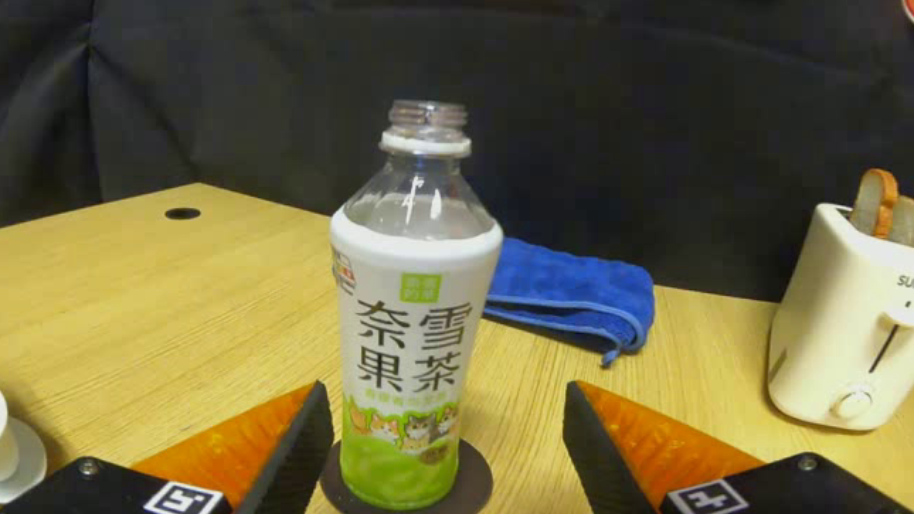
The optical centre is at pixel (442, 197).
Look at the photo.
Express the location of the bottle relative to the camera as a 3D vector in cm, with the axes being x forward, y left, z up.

[11.2, 0.6, -1.0]

